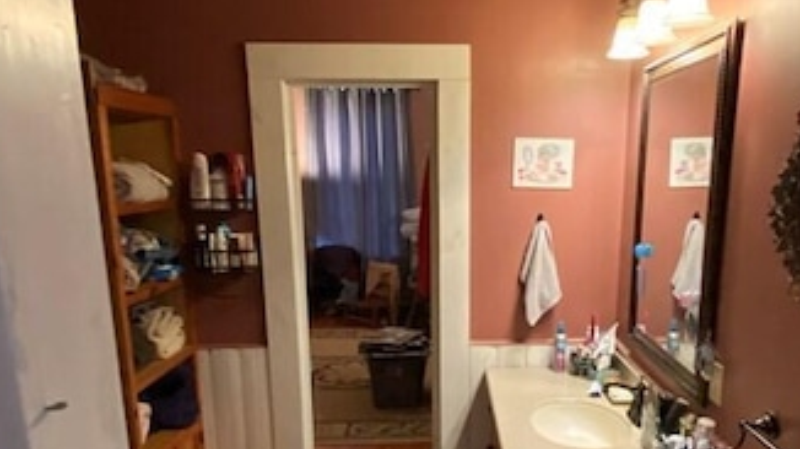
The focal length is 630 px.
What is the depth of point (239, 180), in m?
2.439
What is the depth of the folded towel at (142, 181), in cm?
217.0
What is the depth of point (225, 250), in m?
2.488
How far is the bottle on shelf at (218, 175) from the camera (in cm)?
243.8
